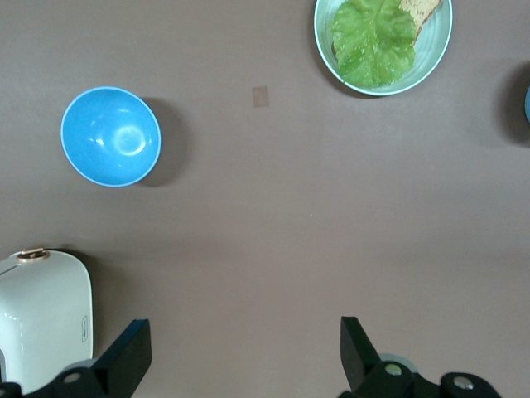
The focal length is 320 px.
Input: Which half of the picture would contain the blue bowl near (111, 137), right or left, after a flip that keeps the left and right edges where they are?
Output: left
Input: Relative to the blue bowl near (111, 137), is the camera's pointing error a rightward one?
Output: yes
